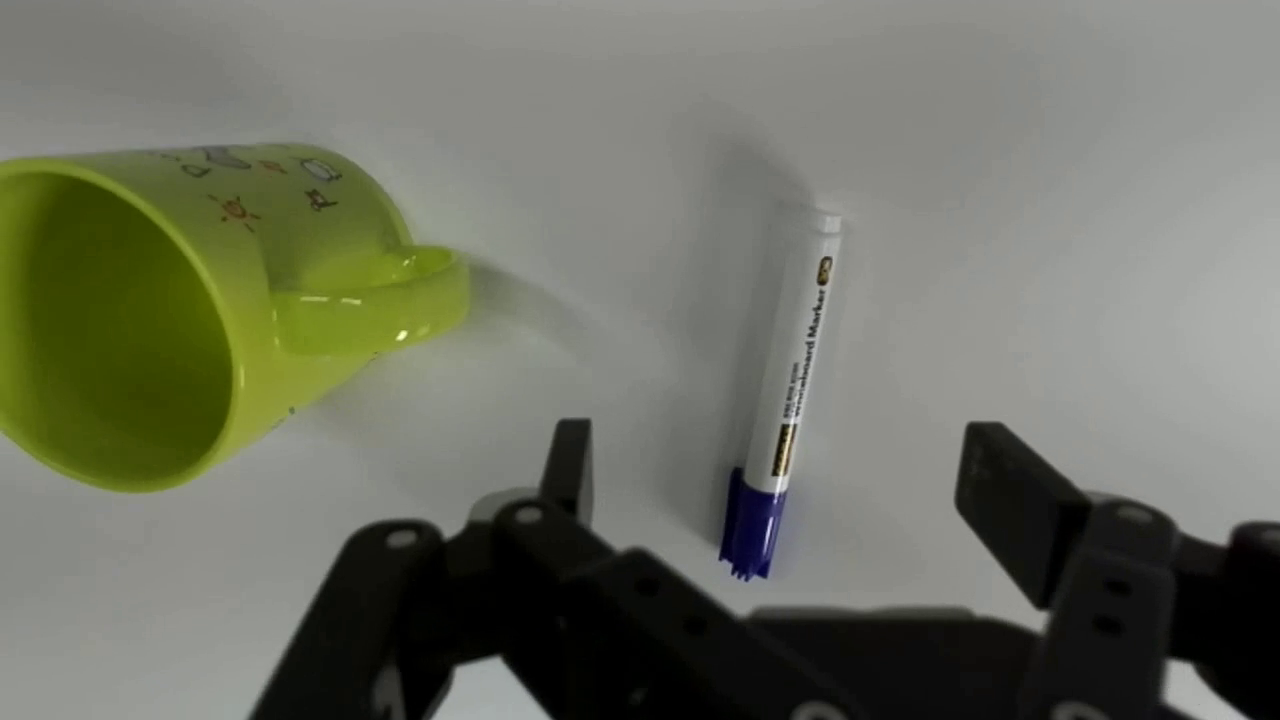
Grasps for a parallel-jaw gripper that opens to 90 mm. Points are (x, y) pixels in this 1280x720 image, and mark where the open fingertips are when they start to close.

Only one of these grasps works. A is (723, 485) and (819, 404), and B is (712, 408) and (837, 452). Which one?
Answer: B

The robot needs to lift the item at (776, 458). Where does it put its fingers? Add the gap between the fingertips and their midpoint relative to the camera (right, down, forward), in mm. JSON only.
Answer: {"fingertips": [[722, 417], [828, 437]], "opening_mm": 38, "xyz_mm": [46, 23, 259]}

